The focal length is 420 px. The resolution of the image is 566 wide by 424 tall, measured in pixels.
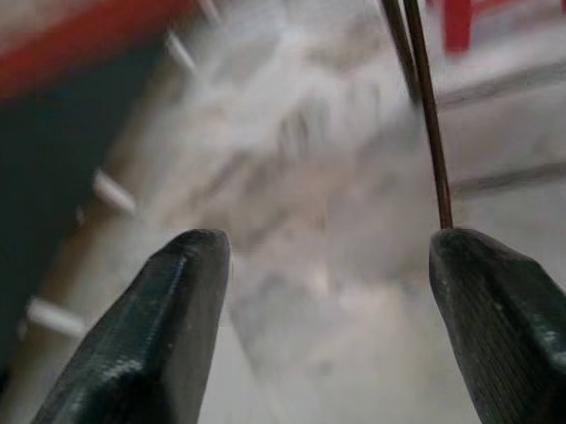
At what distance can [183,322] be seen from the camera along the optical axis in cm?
6.5

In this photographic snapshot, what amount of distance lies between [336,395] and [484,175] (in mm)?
538

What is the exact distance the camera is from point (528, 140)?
84.5 cm

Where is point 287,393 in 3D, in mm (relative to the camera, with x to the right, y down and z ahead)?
(7, 357, 813)

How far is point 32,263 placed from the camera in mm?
918

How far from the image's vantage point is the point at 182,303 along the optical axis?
67 millimetres

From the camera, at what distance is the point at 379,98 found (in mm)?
1113

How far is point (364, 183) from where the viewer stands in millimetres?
968

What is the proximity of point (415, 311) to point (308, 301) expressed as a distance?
0.723 ft

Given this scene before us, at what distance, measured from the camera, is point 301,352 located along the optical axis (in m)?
0.84

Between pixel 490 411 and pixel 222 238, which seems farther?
pixel 222 238

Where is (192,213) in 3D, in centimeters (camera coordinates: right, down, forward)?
(-26.3, 0.1, 120.8)

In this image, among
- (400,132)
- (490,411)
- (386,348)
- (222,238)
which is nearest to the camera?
(490,411)

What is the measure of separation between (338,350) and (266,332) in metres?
0.16

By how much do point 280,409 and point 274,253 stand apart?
0.34 meters

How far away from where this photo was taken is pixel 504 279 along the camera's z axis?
0.07 metres

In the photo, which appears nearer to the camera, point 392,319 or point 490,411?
point 490,411

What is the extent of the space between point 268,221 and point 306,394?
0.42 metres

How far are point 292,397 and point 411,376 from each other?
0.767 ft

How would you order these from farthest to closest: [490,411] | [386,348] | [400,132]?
[400,132] > [386,348] > [490,411]

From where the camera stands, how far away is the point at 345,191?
3.221ft

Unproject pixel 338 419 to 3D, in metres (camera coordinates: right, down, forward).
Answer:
(0.101, 0.386, 0.764)

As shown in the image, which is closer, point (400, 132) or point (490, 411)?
point (490, 411)
